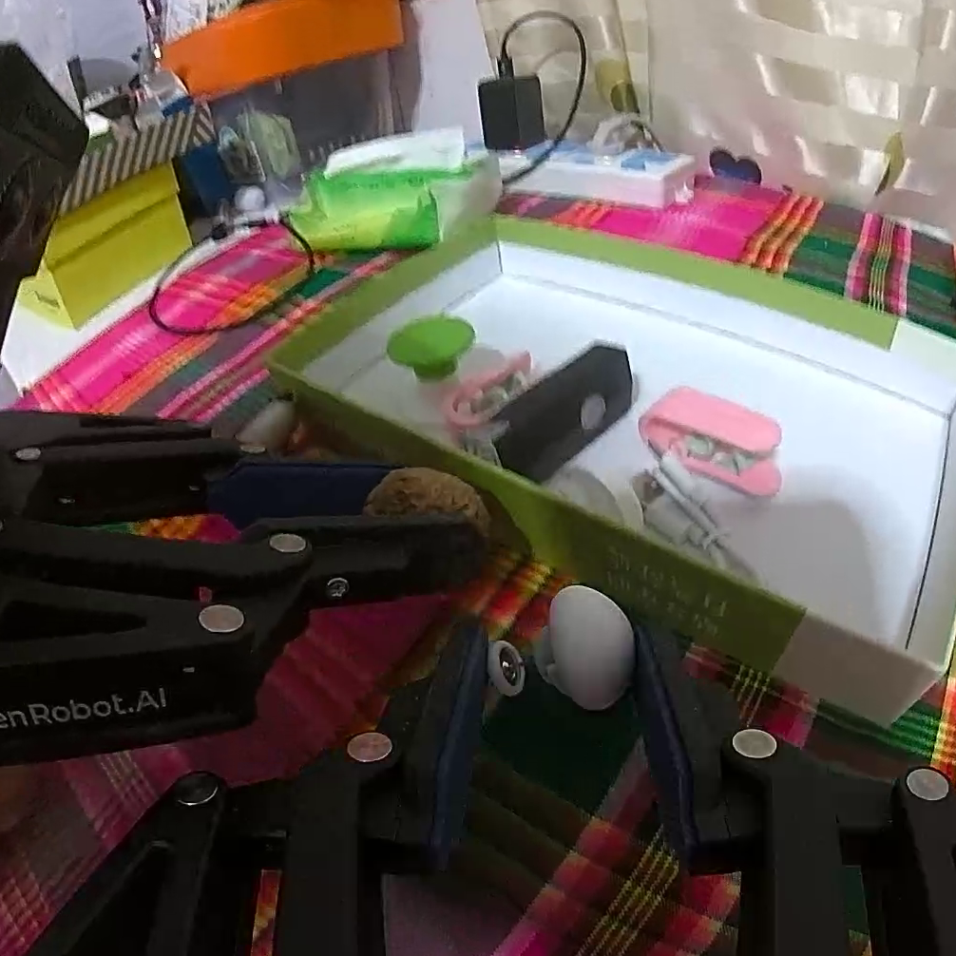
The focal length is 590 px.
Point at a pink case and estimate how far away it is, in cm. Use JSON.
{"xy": [686, 410], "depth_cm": 18.7}
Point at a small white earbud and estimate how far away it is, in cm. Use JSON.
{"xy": [585, 654], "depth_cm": 10.8}
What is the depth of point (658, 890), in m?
0.11
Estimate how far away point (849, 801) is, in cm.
6.7
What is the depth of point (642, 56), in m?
0.39
